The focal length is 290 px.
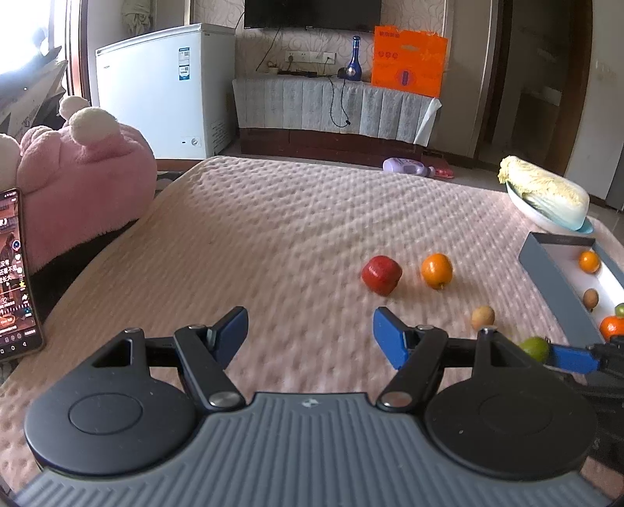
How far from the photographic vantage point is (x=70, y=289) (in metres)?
0.217

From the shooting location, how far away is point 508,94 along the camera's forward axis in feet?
8.264

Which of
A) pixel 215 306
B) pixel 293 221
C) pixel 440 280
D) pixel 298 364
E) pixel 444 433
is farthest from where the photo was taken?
pixel 293 221

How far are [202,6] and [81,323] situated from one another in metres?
2.368

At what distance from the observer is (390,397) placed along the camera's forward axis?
0.197 ft

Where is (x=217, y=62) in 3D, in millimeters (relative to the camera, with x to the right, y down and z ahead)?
(-569, -1106, 1451)

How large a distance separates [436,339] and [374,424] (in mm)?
53

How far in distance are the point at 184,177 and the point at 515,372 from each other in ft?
1.515

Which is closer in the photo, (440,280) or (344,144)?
(440,280)

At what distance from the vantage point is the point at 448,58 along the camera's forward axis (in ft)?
5.109

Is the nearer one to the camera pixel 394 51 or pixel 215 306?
pixel 215 306

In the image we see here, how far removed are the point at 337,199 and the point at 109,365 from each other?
14.09 inches

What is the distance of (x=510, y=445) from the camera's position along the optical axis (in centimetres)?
3.7

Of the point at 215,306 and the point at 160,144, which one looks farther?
the point at 160,144

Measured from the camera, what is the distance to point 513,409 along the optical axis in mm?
46

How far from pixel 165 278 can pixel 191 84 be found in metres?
1.527

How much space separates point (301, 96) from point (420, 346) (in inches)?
67.77

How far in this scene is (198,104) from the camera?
4.670 ft

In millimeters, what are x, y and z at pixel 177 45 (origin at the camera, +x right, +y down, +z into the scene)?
(-738, -1093, 1199)

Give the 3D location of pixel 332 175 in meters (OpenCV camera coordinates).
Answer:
(0.033, -0.111, 0.463)

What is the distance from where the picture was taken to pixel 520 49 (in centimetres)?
211.7

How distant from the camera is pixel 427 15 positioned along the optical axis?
142.2 cm

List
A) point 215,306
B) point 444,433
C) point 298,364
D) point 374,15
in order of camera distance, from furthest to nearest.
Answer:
point 374,15 → point 215,306 → point 298,364 → point 444,433
